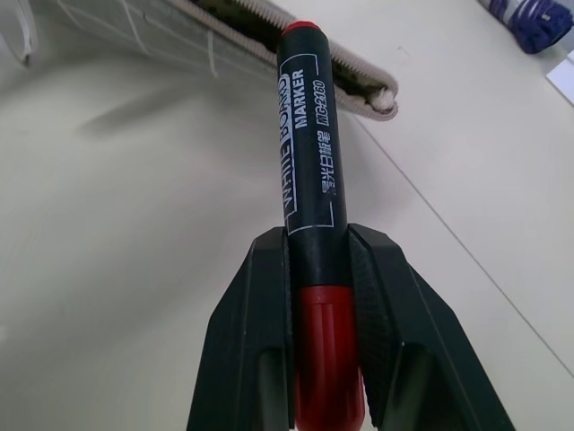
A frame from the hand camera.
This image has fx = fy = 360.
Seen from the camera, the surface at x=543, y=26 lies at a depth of 0.418 m.
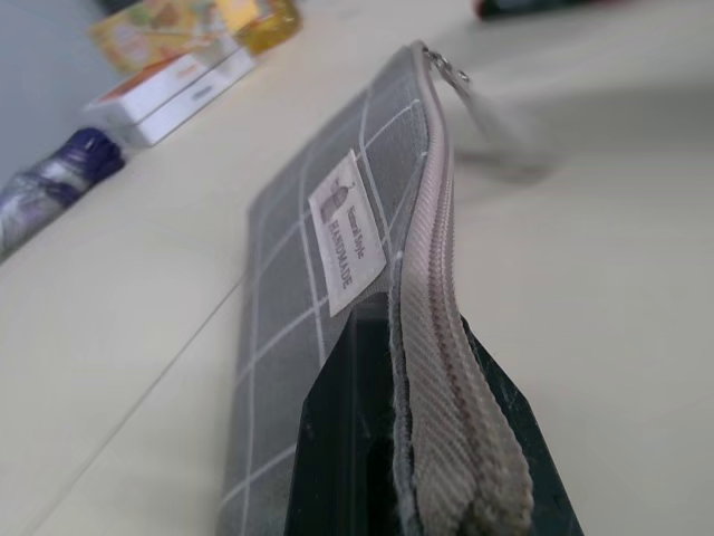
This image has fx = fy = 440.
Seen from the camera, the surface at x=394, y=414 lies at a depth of 0.063 m.
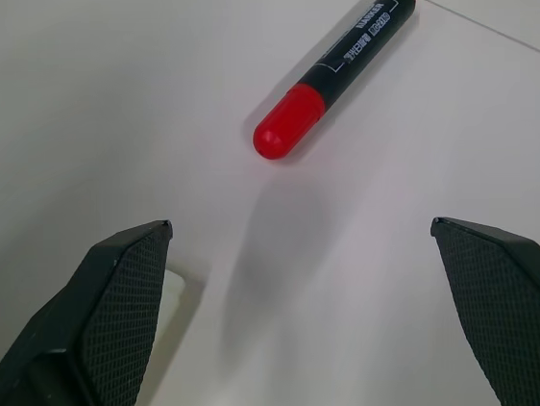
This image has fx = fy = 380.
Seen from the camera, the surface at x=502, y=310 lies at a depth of 0.073 m.
